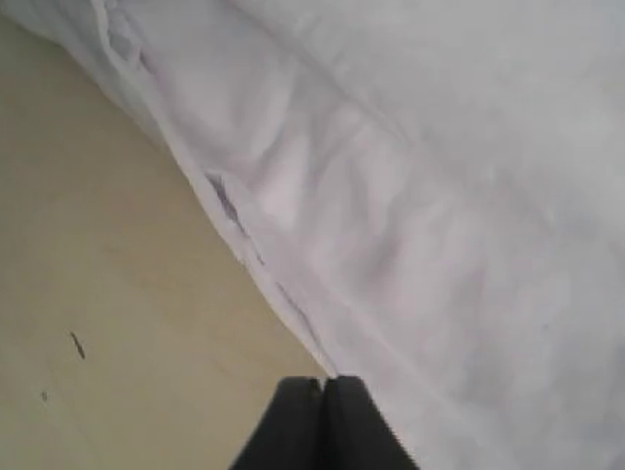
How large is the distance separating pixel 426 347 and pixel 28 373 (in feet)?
0.679

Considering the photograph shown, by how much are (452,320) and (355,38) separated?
0.329 feet

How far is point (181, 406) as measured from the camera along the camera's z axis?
0.956 ft

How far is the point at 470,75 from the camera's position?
22.5 cm

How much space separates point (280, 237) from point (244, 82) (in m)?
0.063

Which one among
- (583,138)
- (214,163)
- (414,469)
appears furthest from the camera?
(214,163)

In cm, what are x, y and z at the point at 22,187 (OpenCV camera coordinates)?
(-14.0, -2.3, 35.3)

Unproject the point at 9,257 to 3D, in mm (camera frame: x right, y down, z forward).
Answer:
(-148, 11, 356)

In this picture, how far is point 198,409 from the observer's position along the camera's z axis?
28.6 cm

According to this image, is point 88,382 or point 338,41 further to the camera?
point 88,382

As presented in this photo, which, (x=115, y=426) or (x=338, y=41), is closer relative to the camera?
(x=338, y=41)

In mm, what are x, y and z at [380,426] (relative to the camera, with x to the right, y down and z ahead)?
(9, 26, 98)

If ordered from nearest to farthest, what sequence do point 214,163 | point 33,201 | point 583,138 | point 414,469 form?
1. point 414,469
2. point 583,138
3. point 214,163
4. point 33,201

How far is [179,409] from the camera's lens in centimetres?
29.2

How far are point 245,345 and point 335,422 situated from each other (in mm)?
179

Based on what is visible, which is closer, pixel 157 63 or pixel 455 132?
pixel 455 132

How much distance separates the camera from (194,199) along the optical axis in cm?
29.1

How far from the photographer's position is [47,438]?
1.103 feet

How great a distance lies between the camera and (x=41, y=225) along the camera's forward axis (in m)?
0.343

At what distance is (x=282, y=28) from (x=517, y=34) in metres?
0.088

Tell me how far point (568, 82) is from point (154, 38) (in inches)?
6.60

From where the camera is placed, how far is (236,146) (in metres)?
0.277

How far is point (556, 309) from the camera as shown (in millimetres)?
210
